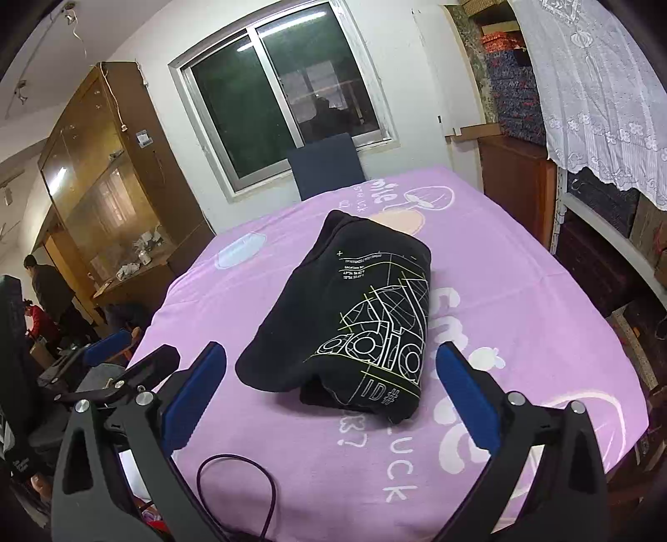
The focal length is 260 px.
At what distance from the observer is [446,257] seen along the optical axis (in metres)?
0.382

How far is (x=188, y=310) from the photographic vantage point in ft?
1.746

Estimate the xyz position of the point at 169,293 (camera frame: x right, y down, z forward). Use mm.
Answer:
(-486, 59, 662)

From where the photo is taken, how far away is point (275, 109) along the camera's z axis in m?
1.338

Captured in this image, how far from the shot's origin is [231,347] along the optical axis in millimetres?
386

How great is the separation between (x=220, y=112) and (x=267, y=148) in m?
0.433

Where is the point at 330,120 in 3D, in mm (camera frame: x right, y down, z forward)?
(-3, -934, 1372)

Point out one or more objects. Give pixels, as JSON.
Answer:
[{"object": "wooden cabinet", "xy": [109, 200]}, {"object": "thin cable", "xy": [273, 492]}]

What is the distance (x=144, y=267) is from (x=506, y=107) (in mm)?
2258

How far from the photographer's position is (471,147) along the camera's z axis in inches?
48.28

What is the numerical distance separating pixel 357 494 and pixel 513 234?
435mm

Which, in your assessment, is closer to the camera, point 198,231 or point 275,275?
point 275,275

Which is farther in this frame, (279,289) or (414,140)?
(414,140)

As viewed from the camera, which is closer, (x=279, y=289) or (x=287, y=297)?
(x=287, y=297)

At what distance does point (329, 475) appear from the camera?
18.9 centimetres

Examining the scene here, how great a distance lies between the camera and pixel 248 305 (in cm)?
46.7

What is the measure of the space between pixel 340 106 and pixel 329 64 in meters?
0.292

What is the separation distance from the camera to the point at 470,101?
1035 mm
